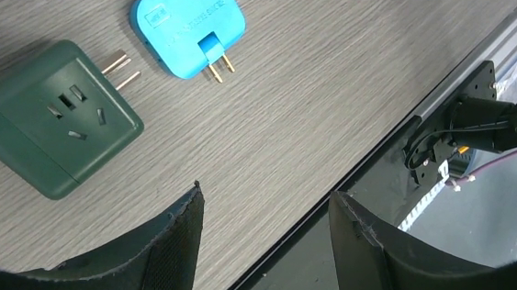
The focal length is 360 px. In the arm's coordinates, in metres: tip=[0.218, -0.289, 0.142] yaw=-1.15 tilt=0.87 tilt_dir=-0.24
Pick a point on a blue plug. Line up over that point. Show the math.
Blue plug: at (187, 20)
Spot straight below the gripper: (162, 141)
Offset right in the image ≈ 0.016 m
Offset up in the image ≈ 0.079 m
Image right, in the arm's axes = (cos(yaw), sin(yaw)) = (cos(-1.15), sin(-1.15)) = (0.408, -0.913)
Image up, in the arm's axes = (-sin(yaw), cos(yaw)) = (0.913, 0.408)
Move = offset right × image right + offset up × image up = 0.016 × (0.408, -0.913) + 0.079 × (0.913, 0.408) = (0.079, 0.018) m
Goal = tip + move = (0.218, -0.289) + (0.079, 0.018) = (0.297, -0.271) m
Length of the move = √(0.079² + 0.018²) = 0.081 m
Lined up to begin with (within 0.02 m)? 0.081 ≥ 0.02, so no
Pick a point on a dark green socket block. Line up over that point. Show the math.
Dark green socket block: at (59, 116)
Spot straight below the gripper: (162, 141)
Offset right in the image ≈ -0.064 m
Offset up in the image ≈ 0.030 m
Image right, in the arm's axes = (cos(yaw), sin(yaw)) = (cos(-1.15), sin(-1.15)) = (0.408, -0.913)
Image up, in the arm's axes = (-sin(yaw), cos(yaw)) = (0.913, 0.408)
Move = offset right × image right + offset up × image up = -0.064 × (0.408, -0.913) + 0.030 × (0.913, 0.408) = (0.001, 0.071) m
Goal = tip + move = (0.218, -0.289) + (0.001, 0.071) = (0.219, -0.218) m
Length of the move = √(0.001² + 0.071²) = 0.071 m
Lined up to begin with (within 0.02 m)? 0.071 ≥ 0.02, so no
